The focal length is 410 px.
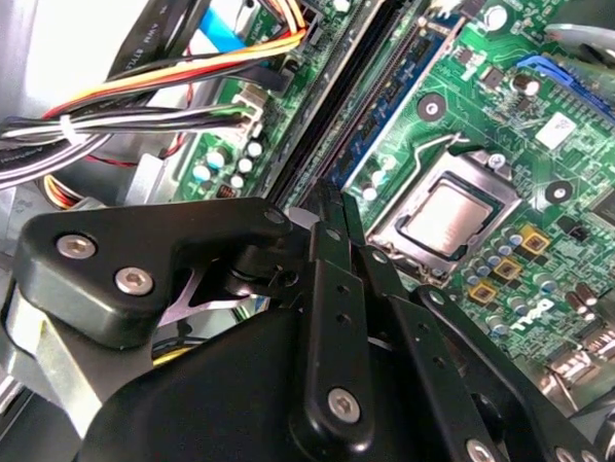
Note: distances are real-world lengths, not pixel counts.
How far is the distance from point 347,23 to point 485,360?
0.405 ft

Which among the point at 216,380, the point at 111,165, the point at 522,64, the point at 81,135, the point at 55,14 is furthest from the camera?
the point at 111,165

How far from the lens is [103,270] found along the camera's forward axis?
0.241ft

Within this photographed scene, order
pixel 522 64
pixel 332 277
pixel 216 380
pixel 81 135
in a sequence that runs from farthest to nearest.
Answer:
pixel 522 64 → pixel 81 135 → pixel 332 277 → pixel 216 380

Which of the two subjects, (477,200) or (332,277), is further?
(477,200)

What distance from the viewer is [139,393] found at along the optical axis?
6.0 centimetres

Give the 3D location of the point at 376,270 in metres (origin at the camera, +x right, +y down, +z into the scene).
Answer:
(0.021, 0.012, 0.125)

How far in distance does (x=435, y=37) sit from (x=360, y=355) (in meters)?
0.13

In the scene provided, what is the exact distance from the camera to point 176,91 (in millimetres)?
183

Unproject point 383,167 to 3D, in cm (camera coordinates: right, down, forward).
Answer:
(3.4, -2.9, 18.6)

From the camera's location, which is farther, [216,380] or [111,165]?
[111,165]

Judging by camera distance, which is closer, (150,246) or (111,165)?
(150,246)

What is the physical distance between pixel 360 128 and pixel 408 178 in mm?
33

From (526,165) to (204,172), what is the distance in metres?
0.14

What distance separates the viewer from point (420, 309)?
0.349 ft

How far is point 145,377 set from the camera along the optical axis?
0.211 feet

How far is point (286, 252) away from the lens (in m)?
0.12

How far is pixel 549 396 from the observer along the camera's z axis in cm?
23.6

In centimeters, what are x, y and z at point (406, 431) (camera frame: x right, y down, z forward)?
(1.9, 3.8, 7.7)

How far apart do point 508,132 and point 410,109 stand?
44 millimetres

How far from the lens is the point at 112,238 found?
8.1 centimetres

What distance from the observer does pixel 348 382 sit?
0.232 feet

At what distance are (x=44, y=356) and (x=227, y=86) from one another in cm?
12.9
